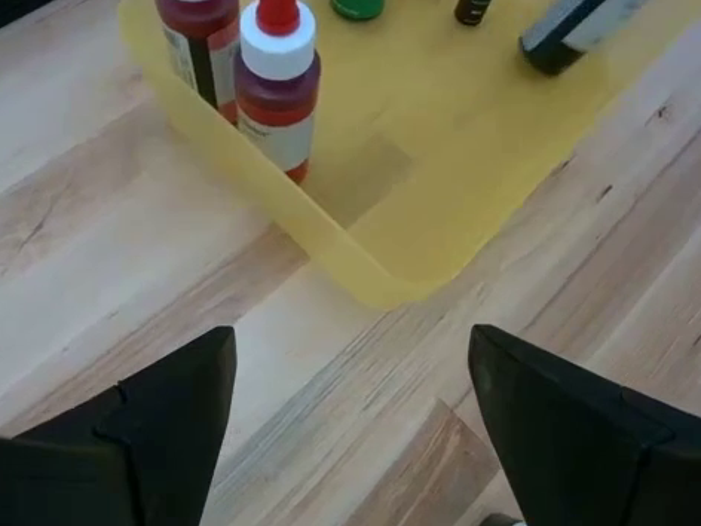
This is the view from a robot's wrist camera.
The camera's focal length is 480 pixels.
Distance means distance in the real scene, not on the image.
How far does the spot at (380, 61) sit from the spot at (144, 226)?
6.7 in

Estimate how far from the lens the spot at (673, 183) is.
11.6 in

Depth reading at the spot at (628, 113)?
12.2 in

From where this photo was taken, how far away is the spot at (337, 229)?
7.3 in

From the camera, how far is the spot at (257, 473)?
8.1 in

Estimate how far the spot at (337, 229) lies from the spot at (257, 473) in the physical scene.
4.4 in

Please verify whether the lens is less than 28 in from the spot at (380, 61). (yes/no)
yes

